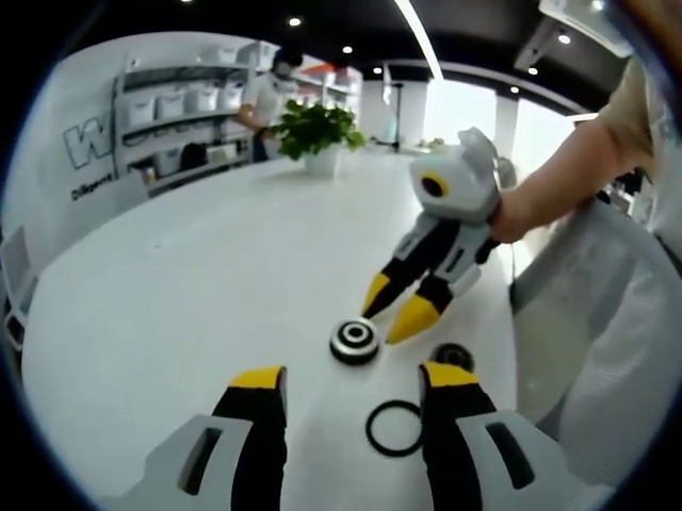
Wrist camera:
[request] What's the distance to the surface at (x=244, y=179) from the camera position? Use cm.
[reply] 79.8 cm.
[request] Is the surface at (x=321, y=98) out past 400 cm from the camera? Return a boolean.
[reply] False
[request] Find the distance between the surface at (x=395, y=118) and the camera. Use cm.
[reply] 178.5 cm.
[request] What depth does the camera see the surface at (x=161, y=208) at? Use cm.
[reply] 55.4 cm.
